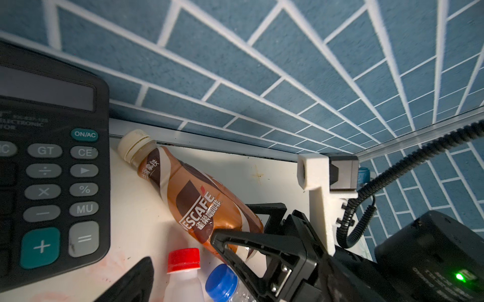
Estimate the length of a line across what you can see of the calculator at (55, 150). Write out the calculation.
True size ≈ 14.9 cm
Opposite edges: (55, 59), (55, 275)
Size in pixels = 275 - 59 = 216 px
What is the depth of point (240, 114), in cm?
25.2
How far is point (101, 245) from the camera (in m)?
0.136
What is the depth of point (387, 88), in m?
0.260
